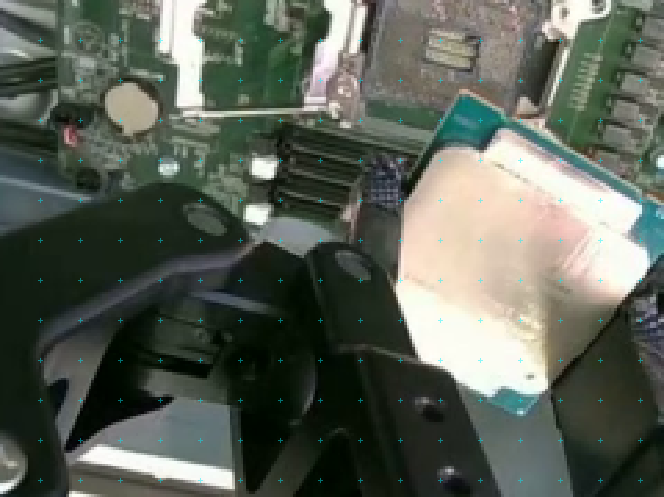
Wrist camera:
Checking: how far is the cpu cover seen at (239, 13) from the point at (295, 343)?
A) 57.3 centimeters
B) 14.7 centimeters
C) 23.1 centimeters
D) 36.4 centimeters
C
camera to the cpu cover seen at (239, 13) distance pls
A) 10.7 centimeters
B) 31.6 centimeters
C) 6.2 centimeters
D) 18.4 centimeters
B
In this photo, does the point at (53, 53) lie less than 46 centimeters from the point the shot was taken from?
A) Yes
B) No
A
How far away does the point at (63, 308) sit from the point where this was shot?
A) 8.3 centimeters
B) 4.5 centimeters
A
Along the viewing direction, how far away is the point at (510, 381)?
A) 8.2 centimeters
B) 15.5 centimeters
B
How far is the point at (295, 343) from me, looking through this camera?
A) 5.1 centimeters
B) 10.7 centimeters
B
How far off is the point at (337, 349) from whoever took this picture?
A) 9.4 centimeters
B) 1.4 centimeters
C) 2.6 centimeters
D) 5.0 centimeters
A
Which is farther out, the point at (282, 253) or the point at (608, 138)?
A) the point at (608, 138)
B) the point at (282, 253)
A
